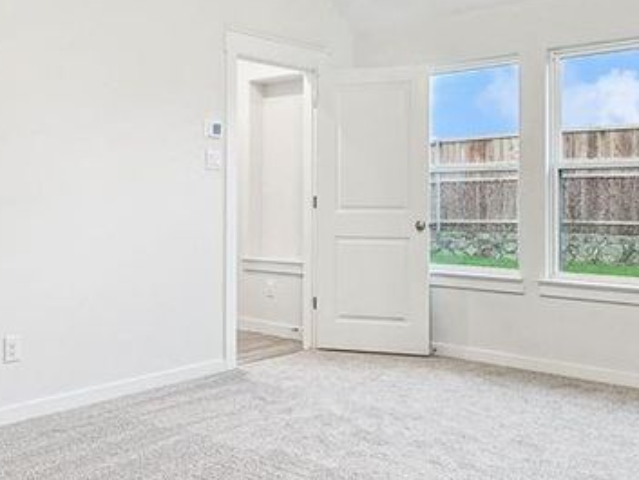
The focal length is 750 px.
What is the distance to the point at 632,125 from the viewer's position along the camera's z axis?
4557 millimetres

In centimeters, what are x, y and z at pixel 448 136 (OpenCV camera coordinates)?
(92, -76, 541)

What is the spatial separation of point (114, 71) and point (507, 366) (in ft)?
10.0

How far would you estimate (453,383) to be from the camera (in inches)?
178

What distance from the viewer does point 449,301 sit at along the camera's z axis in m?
5.29

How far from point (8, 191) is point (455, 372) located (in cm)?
285

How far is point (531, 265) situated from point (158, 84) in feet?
8.53

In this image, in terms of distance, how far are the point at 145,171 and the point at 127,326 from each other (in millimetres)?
868

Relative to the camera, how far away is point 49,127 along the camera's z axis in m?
3.70

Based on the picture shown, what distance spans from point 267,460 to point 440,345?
2.38m

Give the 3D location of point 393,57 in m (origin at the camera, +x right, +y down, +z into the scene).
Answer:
(0.54, -1.35, 5.45)

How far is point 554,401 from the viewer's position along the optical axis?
13.7ft

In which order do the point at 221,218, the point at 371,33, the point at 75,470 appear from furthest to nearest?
the point at 371,33 → the point at 221,218 → the point at 75,470

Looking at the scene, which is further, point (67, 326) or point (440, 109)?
point (440, 109)

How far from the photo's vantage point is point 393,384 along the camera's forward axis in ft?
14.7

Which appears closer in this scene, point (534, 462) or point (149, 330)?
point (534, 462)

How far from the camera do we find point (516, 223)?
16.6 feet

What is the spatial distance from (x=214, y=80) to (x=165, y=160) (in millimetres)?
629

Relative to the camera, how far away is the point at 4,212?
3548 millimetres

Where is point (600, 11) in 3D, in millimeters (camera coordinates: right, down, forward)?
(1705, -1399, 4536)

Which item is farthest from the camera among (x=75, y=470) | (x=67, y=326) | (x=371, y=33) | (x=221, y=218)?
(x=371, y=33)

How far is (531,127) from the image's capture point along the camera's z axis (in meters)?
4.85
